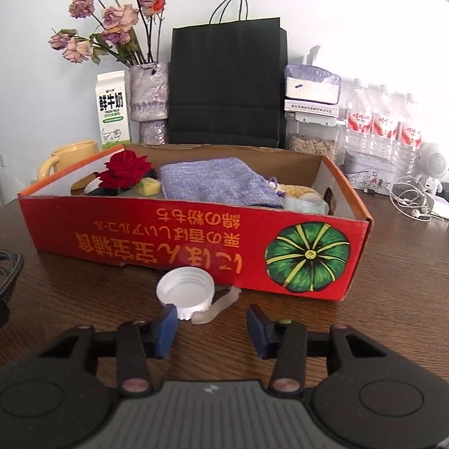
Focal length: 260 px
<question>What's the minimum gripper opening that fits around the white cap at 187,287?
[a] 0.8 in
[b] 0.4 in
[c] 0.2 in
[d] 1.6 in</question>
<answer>d</answer>
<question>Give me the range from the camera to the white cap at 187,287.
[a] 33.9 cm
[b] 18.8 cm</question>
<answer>b</answer>
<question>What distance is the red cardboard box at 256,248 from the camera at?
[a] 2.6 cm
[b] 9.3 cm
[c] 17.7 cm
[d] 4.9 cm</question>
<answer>c</answer>
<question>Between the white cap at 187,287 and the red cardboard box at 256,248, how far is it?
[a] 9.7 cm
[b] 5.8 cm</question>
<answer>b</answer>
